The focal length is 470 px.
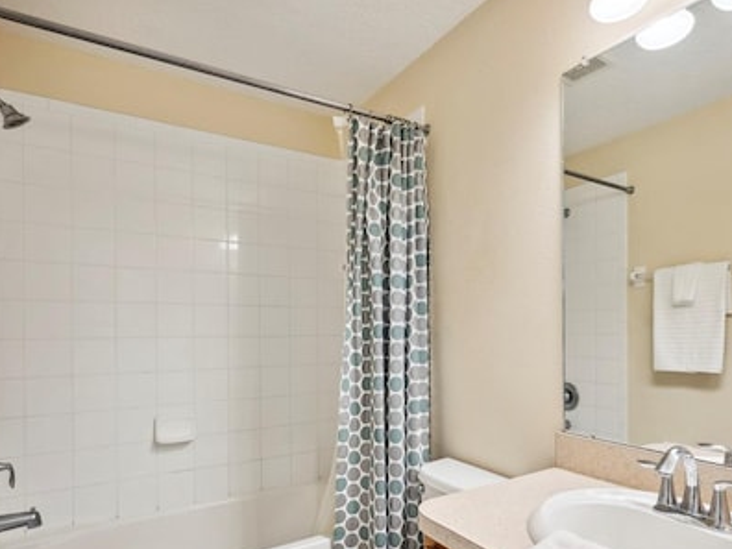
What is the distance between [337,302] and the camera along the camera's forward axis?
2731 millimetres

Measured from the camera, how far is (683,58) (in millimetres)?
1178

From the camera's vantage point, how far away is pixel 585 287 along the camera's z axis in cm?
135

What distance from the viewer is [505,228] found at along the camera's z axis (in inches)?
63.6

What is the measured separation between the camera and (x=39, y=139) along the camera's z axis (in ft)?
7.18

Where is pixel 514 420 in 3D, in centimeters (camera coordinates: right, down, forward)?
(51, 50, 152)

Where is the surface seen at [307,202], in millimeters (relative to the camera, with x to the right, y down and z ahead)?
(-314, -391, 2722)

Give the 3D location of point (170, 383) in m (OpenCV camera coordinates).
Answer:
(-0.92, 0.54, 2.29)

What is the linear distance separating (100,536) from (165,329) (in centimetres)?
92

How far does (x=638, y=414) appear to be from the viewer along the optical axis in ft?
3.84

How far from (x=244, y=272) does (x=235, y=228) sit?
9.1 inches

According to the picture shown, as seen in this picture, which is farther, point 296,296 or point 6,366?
point 296,296

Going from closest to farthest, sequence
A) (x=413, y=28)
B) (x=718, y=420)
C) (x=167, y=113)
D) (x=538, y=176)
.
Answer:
1. (x=718, y=420)
2. (x=538, y=176)
3. (x=413, y=28)
4. (x=167, y=113)

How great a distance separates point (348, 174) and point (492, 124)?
2.03 ft

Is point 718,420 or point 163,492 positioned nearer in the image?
point 718,420

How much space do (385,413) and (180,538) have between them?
121cm

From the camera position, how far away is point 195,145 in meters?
2.46

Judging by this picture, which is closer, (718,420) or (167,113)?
(718,420)

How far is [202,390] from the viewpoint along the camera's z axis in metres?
2.35

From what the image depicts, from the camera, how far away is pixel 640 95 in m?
1.27

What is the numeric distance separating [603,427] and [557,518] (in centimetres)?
42

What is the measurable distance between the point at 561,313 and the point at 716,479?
59 cm

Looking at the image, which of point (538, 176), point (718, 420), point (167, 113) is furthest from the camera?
point (167, 113)
